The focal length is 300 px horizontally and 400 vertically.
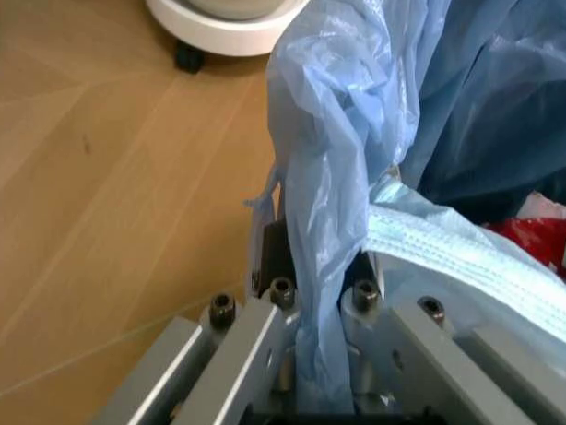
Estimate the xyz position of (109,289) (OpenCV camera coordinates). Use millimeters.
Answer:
(-267, 89, 452)

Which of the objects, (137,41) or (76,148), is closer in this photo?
(76,148)

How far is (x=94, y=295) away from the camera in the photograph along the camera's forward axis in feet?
1.467

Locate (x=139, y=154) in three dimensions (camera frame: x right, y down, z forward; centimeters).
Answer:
(-26.6, -8.1, 55.0)

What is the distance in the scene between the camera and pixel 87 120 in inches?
22.23

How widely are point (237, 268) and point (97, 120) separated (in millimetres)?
356

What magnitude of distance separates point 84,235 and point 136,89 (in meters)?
0.251

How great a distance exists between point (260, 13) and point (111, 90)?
1.057ft

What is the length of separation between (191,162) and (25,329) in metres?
0.310

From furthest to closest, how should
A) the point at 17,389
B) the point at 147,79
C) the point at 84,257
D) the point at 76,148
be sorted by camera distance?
the point at 147,79 → the point at 76,148 → the point at 84,257 → the point at 17,389

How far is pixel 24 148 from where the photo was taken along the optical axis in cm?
52.7

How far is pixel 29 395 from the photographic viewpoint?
395mm

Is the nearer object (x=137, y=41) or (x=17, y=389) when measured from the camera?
(x=17, y=389)

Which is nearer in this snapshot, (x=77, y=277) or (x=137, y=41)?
(x=77, y=277)

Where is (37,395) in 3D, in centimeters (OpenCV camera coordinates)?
(-33.1, 18.5, 39.6)

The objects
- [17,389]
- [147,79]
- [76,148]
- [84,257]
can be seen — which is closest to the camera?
[17,389]

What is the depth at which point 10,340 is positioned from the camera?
0.416 metres

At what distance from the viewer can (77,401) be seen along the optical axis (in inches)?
15.57

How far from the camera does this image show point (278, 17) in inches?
23.13

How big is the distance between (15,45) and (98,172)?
0.314 meters

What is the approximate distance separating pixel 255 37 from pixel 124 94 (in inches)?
10.95

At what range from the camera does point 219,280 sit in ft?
1.563

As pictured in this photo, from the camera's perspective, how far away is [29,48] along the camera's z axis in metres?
0.613
